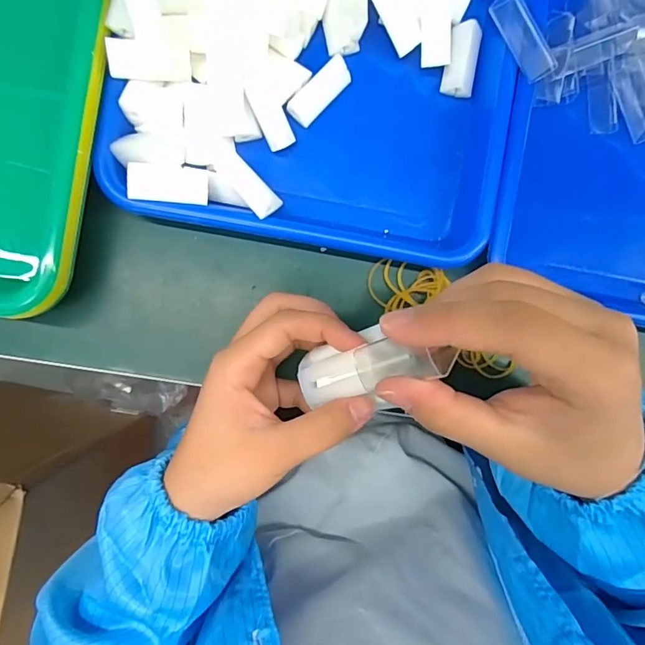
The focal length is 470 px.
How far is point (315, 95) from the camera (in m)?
0.299
